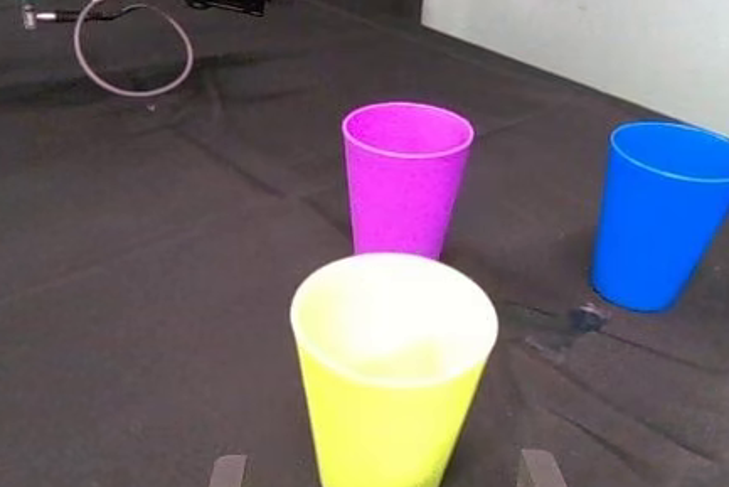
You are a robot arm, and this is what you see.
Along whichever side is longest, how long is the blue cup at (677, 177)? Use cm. about 9.3 centimeters
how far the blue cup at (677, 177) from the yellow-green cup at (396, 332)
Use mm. about 150 millimeters
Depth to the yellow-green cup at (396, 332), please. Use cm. about 23.8 centimeters
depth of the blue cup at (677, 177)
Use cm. about 28.7 centimeters
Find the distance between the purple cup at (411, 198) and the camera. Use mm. about 309 millimeters
